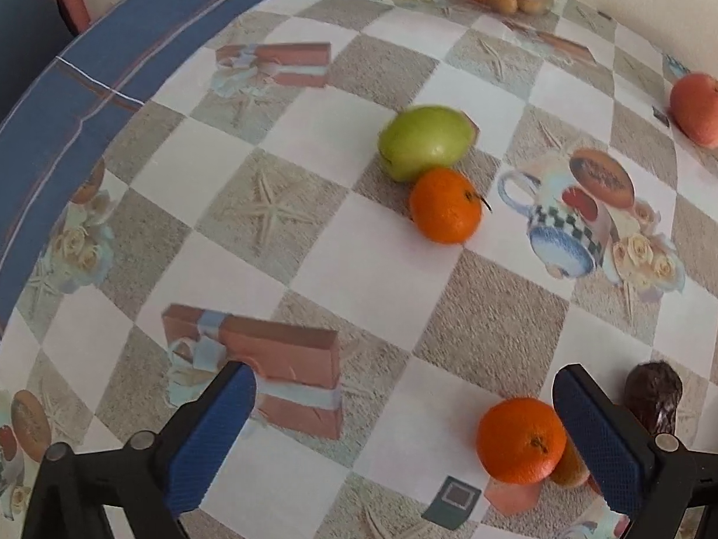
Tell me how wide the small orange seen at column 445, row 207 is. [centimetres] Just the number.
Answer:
3.4
